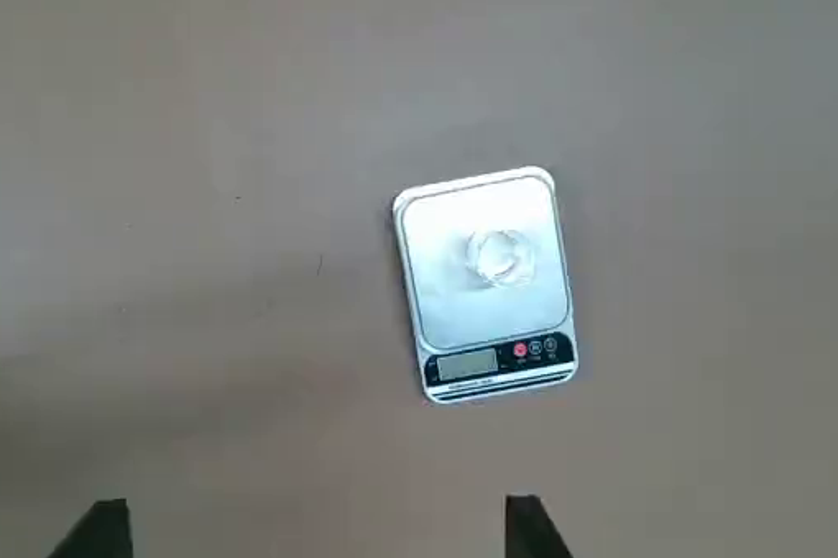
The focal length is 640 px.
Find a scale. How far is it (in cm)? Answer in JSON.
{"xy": [478, 238], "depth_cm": 56.1}
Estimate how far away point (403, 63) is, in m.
0.578
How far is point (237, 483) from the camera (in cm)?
62.3
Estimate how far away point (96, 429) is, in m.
0.615
